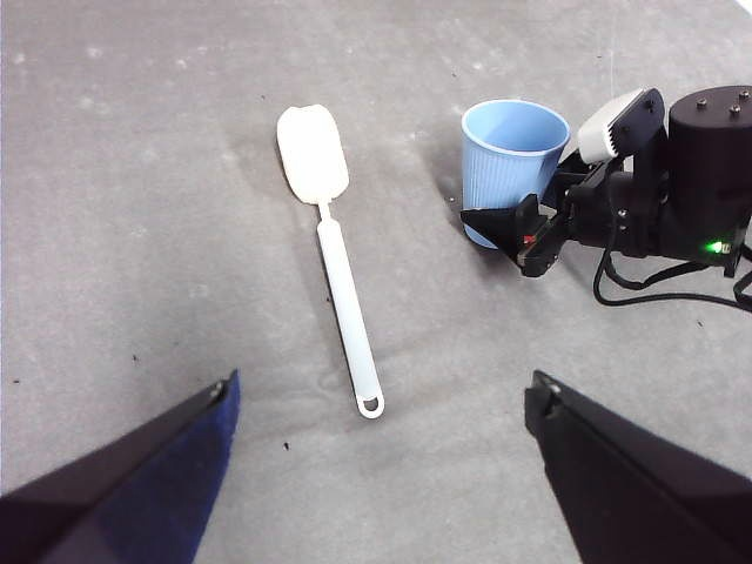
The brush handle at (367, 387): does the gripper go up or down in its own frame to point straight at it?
Down

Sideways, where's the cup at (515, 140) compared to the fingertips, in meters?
Right: 0.11 meters

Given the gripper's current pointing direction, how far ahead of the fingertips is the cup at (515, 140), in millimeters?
354 millimeters

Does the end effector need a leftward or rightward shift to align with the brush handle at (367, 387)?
Left

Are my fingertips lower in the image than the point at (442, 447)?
No

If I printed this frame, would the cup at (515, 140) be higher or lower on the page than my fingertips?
Higher

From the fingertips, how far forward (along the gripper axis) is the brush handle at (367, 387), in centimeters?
22 centimeters

